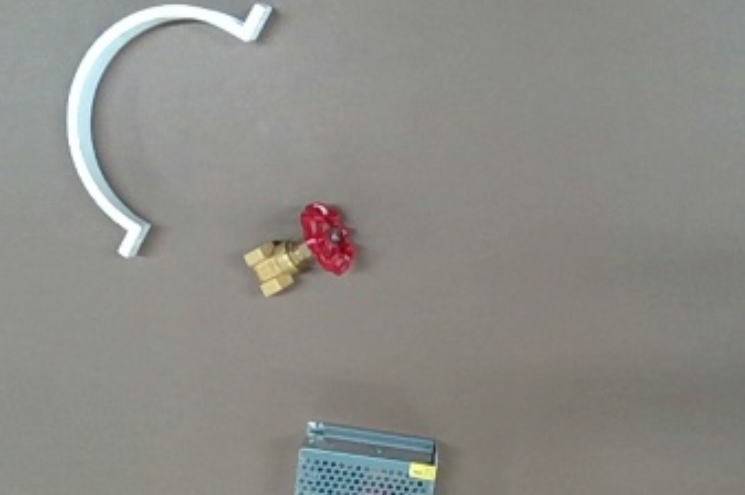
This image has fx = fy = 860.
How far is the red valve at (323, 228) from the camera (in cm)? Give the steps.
Actual size ≈ 5.1 cm
Opposite edges: (311, 204), (344, 271)
Size in the image = sqrt((344 - 311)^2 + (271 - 204)^2) = 75 px
Depth = focal length * actual size / size in the image = 860 * 5.1 / 75 = 58.5 cm
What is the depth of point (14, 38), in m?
0.60
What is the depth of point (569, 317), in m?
0.62
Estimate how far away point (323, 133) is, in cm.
60.3
